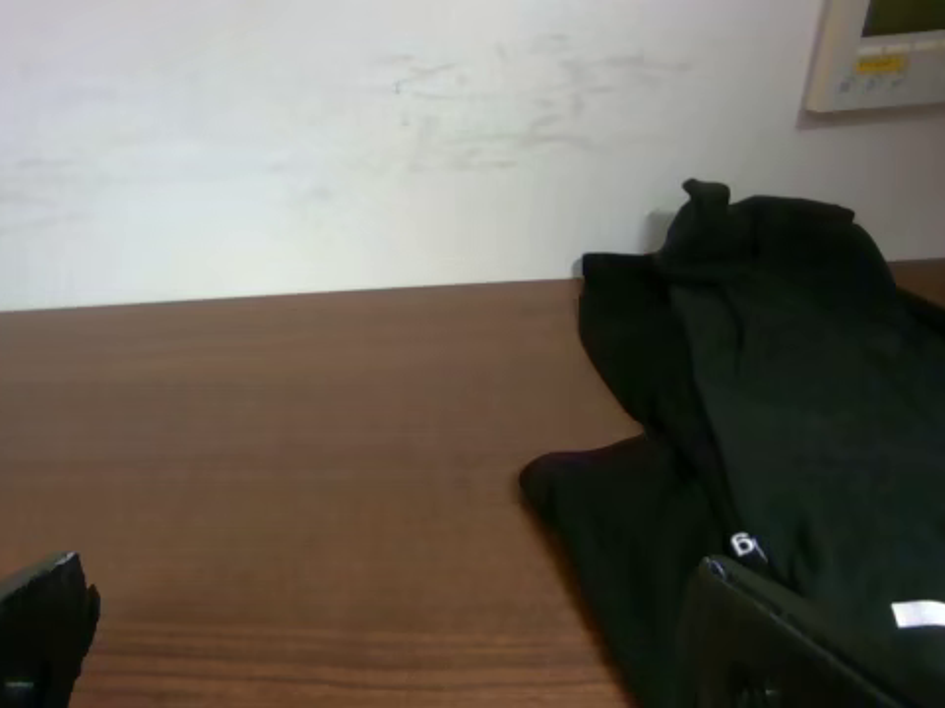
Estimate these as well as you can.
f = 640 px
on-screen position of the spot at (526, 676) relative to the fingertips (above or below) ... below
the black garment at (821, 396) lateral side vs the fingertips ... right
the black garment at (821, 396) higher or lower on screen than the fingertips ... higher
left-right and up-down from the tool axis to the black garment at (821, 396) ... 0.262 m to the right / 0.112 m down
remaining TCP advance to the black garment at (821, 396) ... 0.268 m
